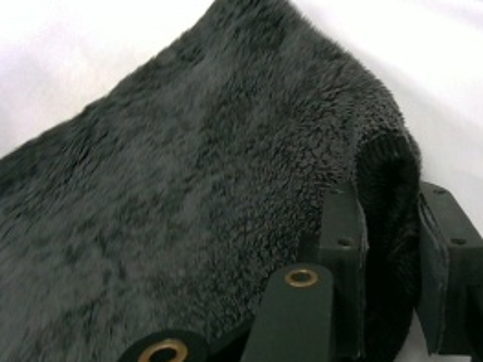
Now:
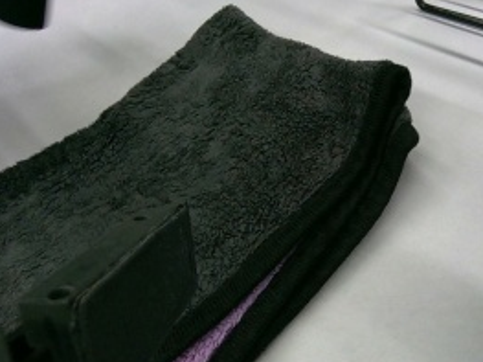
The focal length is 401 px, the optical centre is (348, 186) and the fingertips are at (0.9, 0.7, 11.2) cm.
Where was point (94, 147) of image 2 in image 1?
[65, 161]
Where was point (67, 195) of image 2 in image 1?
[26, 225]
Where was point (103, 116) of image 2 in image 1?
[85, 114]
